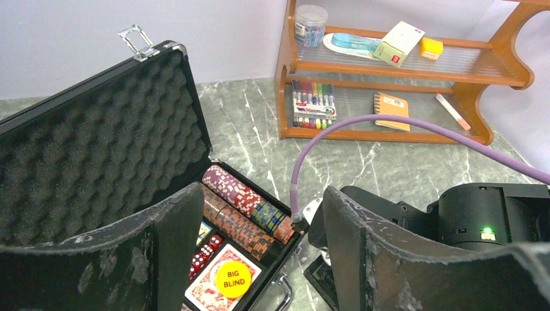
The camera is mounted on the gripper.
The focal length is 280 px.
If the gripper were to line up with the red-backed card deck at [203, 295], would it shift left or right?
left
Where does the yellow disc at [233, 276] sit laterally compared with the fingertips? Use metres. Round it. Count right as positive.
-0.05
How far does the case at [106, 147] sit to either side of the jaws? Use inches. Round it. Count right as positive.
-8
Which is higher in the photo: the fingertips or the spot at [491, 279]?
the fingertips
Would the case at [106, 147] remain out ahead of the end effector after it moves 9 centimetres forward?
yes
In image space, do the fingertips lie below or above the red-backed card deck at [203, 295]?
above
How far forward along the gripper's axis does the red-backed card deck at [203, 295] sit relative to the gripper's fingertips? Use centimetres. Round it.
1
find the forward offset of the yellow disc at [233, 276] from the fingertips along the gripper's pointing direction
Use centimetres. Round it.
3
